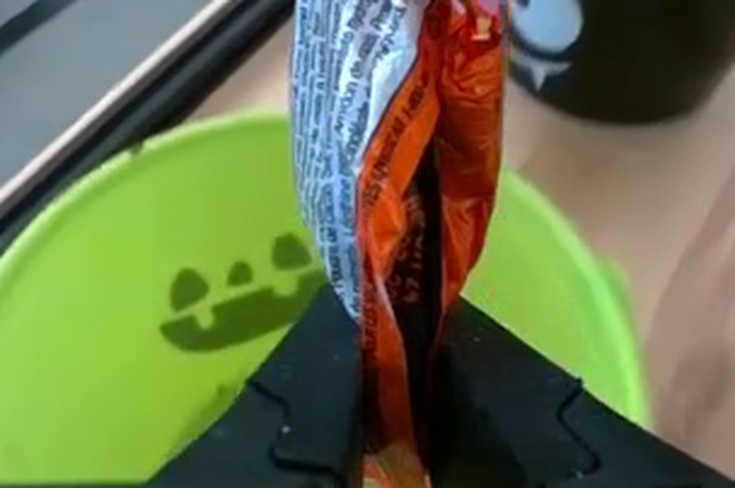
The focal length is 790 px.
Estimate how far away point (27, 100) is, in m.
1.544
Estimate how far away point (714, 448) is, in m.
0.262
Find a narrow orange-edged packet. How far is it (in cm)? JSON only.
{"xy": [397, 22], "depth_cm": 8.1}
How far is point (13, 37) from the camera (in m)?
1.664
